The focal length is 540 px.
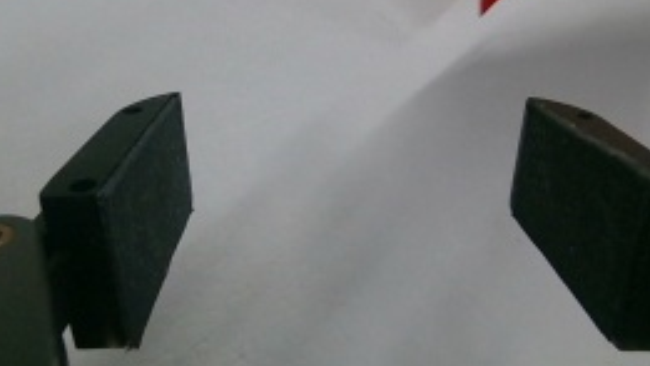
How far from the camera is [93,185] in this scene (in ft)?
0.241

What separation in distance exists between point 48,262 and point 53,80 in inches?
3.65

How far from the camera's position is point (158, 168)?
0.091 meters

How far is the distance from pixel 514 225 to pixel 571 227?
0.078m

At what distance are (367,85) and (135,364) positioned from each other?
4.24 inches

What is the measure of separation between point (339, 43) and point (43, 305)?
0.142 meters

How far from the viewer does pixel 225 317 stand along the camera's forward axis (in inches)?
5.12

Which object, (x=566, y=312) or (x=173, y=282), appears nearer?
(x=173, y=282)

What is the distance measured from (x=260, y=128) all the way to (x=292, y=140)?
10 millimetres

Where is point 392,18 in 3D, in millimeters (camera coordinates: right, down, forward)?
(25, -61, 197)

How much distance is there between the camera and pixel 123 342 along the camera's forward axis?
0.255ft

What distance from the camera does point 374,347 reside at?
137 millimetres

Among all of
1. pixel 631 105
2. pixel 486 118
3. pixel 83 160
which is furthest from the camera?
pixel 631 105

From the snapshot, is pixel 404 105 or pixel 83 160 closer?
pixel 83 160

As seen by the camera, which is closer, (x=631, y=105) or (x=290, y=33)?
(x=290, y=33)

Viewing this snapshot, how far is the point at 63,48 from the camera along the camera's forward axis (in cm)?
15.0

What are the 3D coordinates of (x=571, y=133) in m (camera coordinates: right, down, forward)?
(0.041, -0.008, 0.091)

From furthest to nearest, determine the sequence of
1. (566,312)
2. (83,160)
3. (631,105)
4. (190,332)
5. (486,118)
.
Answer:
1. (631,105)
2. (486,118)
3. (566,312)
4. (190,332)
5. (83,160)

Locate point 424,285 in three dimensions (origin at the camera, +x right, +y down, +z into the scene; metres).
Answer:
(0.027, 0.027, 0.149)

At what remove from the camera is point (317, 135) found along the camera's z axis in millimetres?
163

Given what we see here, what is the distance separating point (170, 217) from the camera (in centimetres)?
9.6

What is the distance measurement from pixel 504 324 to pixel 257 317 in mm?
67

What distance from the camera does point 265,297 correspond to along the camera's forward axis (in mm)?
135
